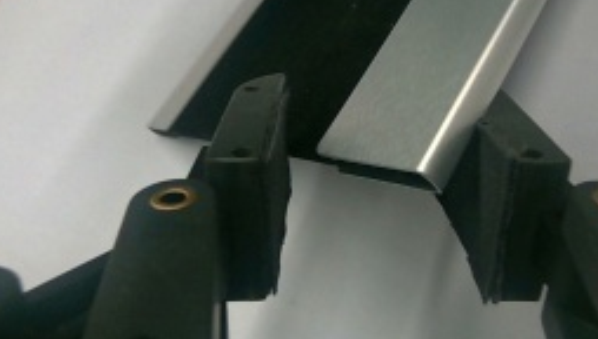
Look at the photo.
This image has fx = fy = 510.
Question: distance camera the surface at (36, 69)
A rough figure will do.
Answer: 12 in

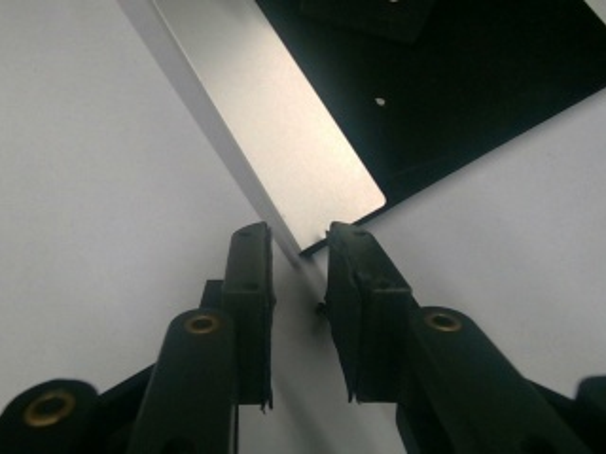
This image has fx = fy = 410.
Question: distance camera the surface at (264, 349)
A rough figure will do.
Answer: 3 in

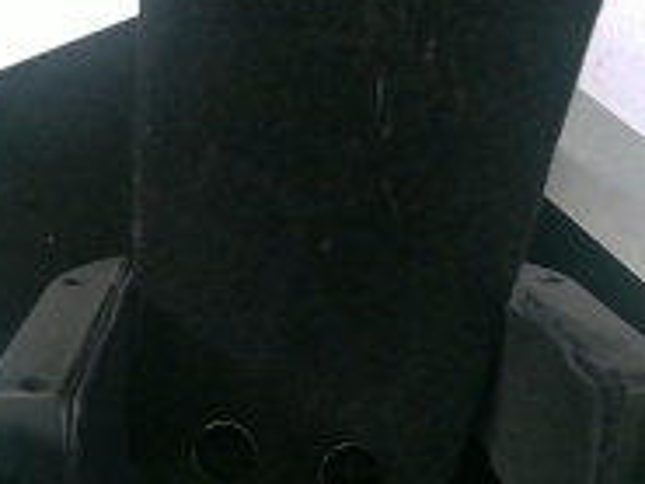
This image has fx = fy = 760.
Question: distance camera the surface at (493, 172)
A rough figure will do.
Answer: 3 in

